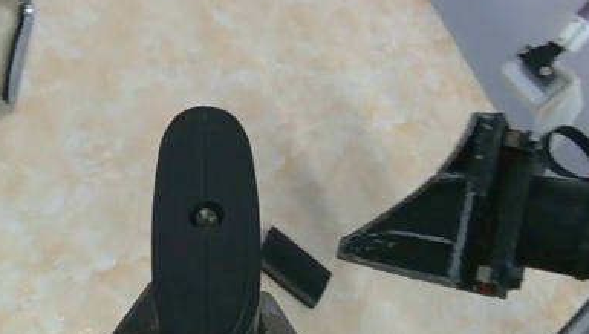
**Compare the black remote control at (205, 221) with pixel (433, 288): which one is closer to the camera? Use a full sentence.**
Between the black remote control at (205, 221) and pixel (433, 288), the lens is nearest to the black remote control at (205, 221).

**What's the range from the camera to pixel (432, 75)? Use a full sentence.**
The distance from the camera to pixel (432, 75) is 73.6cm.

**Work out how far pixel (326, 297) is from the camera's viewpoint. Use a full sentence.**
The camera sees pixel (326, 297) at a depth of 53.4cm.

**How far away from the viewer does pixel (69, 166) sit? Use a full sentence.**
Pixel (69, 166) has a depth from the camera of 44.8cm.

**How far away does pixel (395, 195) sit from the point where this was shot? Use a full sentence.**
The depth of pixel (395, 195) is 62.9cm.

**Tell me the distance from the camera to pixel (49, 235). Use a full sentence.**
Pixel (49, 235) lies at roughly 41.9cm from the camera.

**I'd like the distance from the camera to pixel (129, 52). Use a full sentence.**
The distance between the camera and pixel (129, 52) comes out to 51.7cm.

